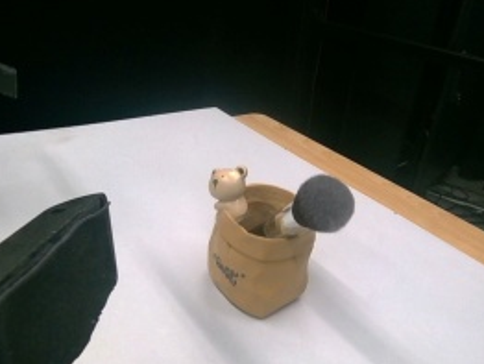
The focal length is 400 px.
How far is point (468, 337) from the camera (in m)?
0.315
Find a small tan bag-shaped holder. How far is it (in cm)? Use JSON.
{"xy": [257, 265], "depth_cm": 28.4}
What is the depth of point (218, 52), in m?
1.386
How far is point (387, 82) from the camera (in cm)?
161.2
